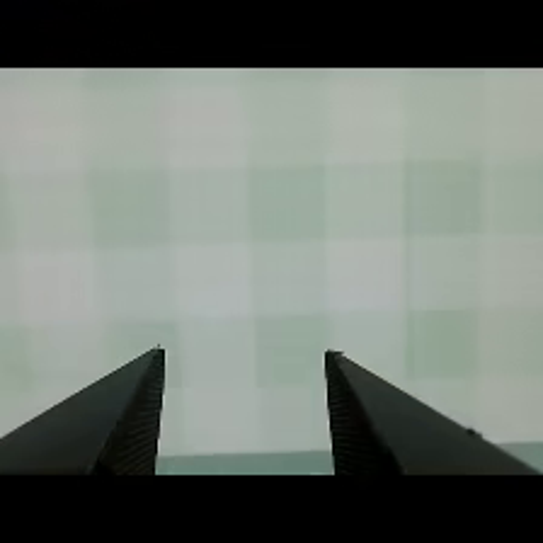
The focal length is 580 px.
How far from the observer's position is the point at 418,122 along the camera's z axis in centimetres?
28.8

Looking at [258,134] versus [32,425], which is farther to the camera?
[258,134]

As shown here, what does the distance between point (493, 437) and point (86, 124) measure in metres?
0.269

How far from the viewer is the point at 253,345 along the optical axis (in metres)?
0.305

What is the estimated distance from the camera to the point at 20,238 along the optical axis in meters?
0.295

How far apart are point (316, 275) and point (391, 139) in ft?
0.253

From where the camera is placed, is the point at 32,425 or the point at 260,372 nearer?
the point at 32,425

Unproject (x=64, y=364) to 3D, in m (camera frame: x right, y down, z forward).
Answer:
(-0.099, 0.044, 0.305)

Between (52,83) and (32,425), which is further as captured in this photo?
(52,83)

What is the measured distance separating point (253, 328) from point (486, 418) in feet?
0.441

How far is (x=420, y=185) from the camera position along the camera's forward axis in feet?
0.961

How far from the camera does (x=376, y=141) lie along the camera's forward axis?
289 millimetres

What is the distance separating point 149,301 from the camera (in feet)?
0.986

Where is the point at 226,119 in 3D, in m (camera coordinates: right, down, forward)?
(-0.013, -0.079, 0.287)

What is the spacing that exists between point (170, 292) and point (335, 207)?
3.72 inches

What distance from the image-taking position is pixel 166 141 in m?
0.288

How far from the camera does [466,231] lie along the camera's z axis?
29.7 cm

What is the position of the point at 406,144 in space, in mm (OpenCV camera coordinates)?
(76, -68, 290)

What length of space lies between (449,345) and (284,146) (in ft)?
0.441

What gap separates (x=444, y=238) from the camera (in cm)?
29.7
